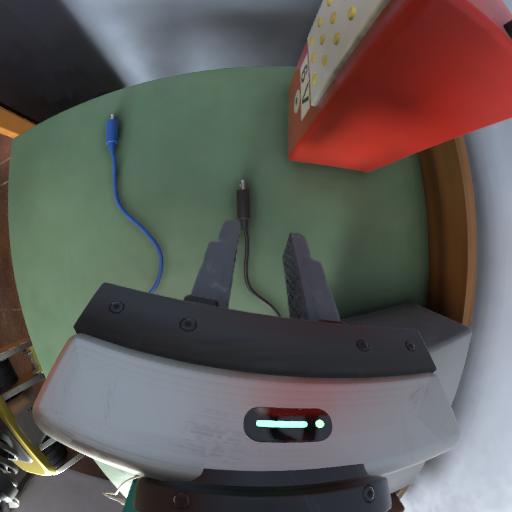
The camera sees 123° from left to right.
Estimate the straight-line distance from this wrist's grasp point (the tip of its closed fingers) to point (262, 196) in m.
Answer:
0.078

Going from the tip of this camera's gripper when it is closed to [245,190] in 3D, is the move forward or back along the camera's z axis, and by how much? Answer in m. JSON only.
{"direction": "forward", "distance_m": 0.051}

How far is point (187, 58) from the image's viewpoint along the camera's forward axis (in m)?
0.515

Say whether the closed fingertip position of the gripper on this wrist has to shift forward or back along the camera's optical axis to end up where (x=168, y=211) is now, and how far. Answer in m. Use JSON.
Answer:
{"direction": "forward", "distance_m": 0.059}

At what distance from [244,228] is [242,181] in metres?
0.042

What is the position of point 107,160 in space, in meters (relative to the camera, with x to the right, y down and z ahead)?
(-0.153, -0.098, 0.199)

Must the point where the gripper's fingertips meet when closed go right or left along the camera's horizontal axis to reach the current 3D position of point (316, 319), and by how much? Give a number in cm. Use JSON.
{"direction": "right", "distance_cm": 1.9}

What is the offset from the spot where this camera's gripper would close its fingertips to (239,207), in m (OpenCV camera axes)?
(-0.018, -0.032, 0.053)

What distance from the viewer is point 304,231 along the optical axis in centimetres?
22.3

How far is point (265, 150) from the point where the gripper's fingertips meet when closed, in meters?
0.108

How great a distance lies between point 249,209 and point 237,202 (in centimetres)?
1.2

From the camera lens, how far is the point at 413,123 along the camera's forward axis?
0.332 feet

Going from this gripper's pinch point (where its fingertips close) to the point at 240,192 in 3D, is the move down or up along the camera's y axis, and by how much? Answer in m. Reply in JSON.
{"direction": "up", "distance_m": 0.045}

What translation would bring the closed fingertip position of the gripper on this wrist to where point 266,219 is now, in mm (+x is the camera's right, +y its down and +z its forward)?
(6, -24, 67)

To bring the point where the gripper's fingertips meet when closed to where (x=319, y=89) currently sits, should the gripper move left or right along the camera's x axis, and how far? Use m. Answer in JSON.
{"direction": "right", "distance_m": 0.031}

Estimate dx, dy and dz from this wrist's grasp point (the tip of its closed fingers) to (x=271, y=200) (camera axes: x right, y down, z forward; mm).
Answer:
(10, -41, 65)

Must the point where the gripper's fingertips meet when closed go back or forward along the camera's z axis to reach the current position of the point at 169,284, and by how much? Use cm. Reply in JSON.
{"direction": "forward", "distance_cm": 6.5}

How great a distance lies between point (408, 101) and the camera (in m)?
0.082

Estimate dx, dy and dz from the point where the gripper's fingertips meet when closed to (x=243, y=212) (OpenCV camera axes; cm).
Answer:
(-1.5, -2.8, 5.2)
